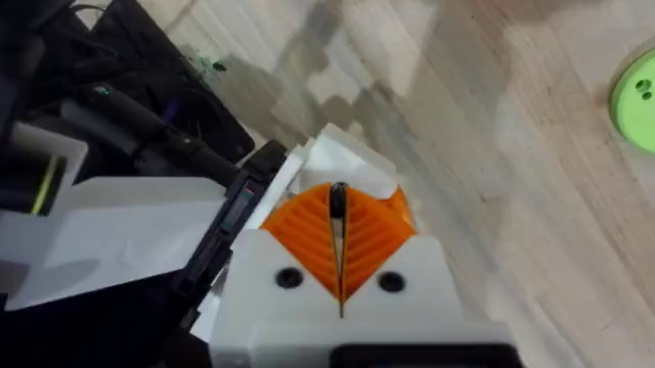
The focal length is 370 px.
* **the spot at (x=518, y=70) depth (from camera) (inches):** 12.5
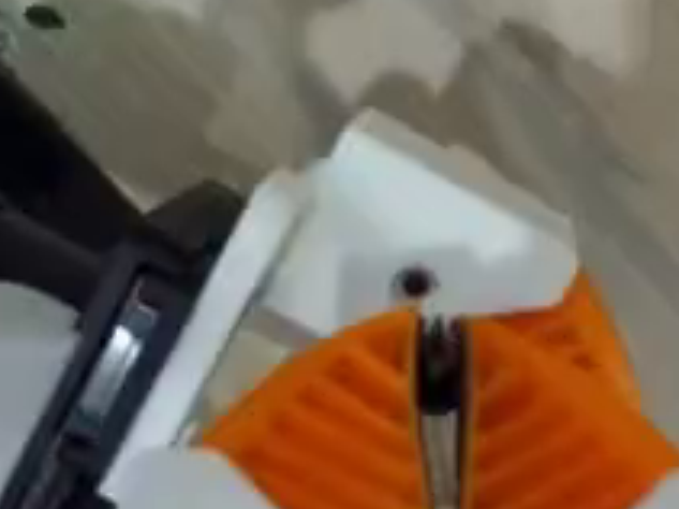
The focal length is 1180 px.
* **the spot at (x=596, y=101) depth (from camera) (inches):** 14.8
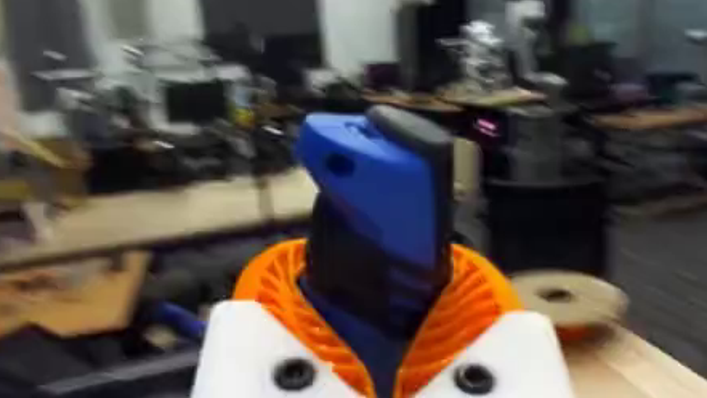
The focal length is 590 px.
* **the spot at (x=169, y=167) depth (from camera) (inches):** 134.3
